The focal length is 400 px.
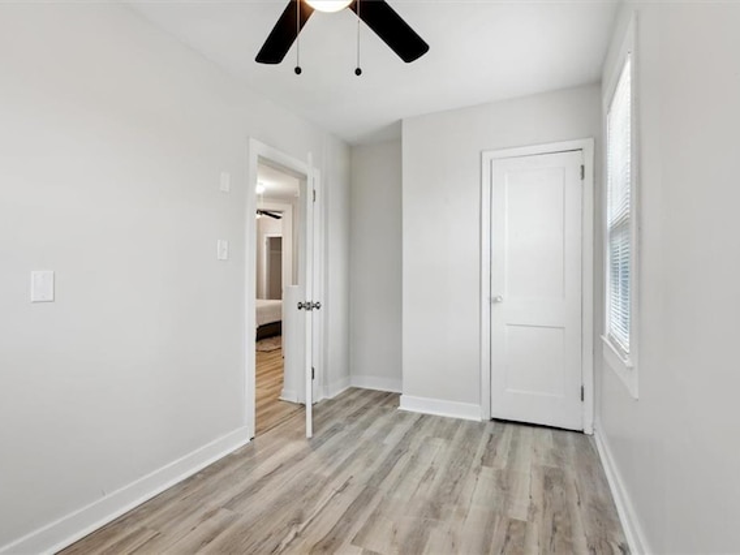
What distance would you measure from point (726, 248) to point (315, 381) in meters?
3.13

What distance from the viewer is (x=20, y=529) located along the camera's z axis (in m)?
1.53

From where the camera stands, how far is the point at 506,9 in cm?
203

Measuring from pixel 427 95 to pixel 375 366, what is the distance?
2.51 m

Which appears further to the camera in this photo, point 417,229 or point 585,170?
point 417,229

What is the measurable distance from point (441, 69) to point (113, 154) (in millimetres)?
1976

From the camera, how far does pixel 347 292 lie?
4.12 m

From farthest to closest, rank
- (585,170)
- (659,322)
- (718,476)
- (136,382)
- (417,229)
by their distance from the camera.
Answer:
(417,229)
(585,170)
(136,382)
(659,322)
(718,476)

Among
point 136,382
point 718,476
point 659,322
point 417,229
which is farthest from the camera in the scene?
point 417,229

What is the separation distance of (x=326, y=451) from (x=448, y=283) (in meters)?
1.58

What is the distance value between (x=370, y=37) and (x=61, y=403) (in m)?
2.35

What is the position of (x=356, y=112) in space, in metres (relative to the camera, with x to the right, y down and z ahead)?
(-0.12, -1.36, 3.30)

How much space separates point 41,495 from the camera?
63.1 inches

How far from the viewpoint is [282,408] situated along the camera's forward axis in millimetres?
3401

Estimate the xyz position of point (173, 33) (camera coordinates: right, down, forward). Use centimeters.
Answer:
(-107, -134, 216)

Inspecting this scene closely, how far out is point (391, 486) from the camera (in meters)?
2.18

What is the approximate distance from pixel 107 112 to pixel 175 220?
0.60 metres

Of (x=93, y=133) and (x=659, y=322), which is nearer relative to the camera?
(x=659, y=322)

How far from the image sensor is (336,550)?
5.45 feet

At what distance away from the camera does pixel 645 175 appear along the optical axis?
1602mm

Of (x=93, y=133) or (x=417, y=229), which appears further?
(x=417, y=229)

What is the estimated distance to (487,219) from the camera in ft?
10.3

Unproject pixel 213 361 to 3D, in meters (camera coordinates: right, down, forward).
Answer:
(-0.98, 0.52, 2.47)
